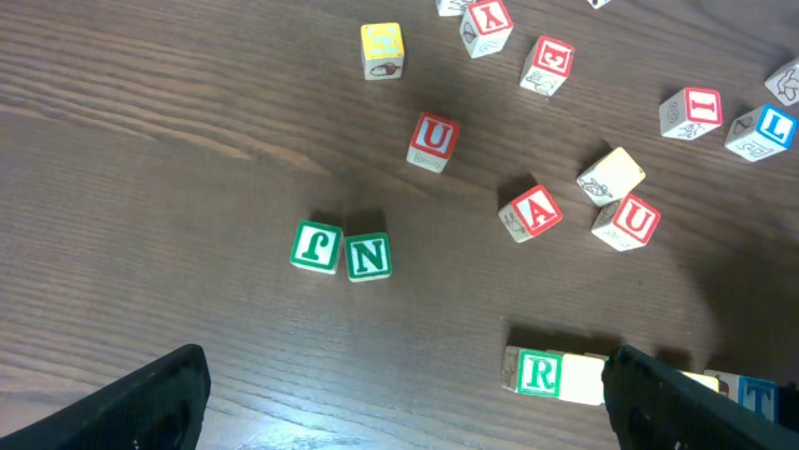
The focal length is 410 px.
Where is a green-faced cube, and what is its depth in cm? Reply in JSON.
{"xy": [317, 239], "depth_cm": 27.3}
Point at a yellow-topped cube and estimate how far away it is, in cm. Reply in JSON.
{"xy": [381, 44], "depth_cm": 30.6}
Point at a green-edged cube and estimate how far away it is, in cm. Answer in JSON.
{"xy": [531, 366], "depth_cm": 26.9}
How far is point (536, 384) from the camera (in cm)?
26.7
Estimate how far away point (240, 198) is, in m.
0.305
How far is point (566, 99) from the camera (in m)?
0.346
